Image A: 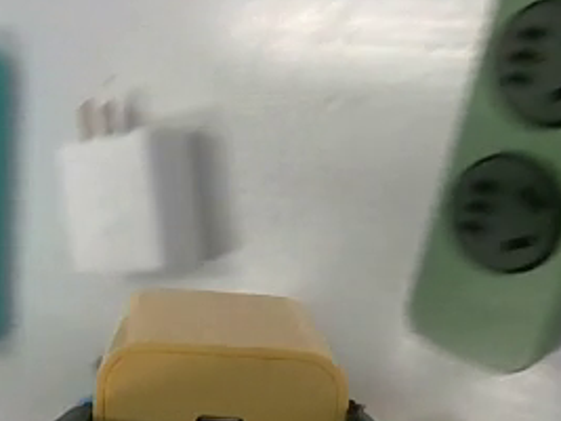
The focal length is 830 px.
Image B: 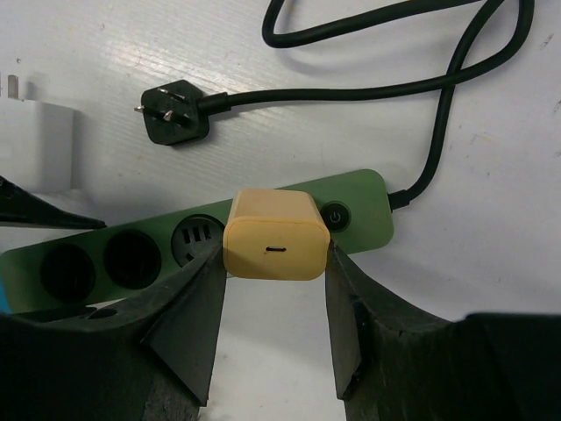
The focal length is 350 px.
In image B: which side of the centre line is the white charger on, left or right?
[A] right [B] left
[B] left

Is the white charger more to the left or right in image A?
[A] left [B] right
[A] left

